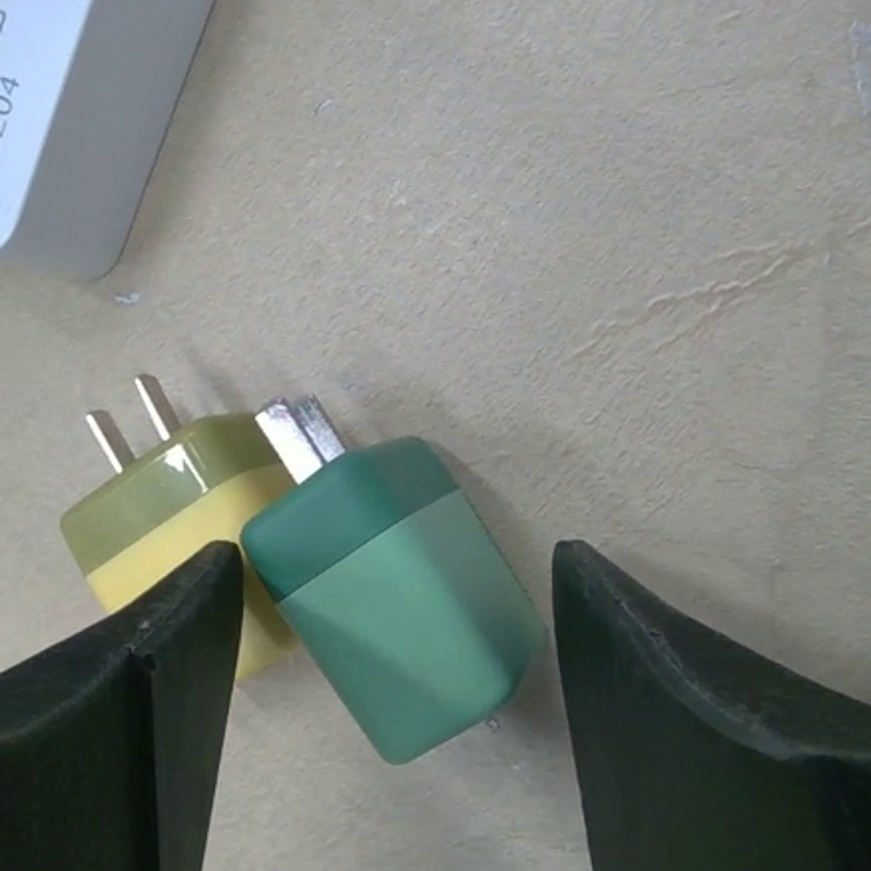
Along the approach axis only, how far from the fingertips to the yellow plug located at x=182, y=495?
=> 1.2 cm
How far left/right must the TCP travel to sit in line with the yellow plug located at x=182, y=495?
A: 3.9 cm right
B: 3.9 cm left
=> B: 3.9 cm left
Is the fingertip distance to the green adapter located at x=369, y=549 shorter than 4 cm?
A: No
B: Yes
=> B: Yes
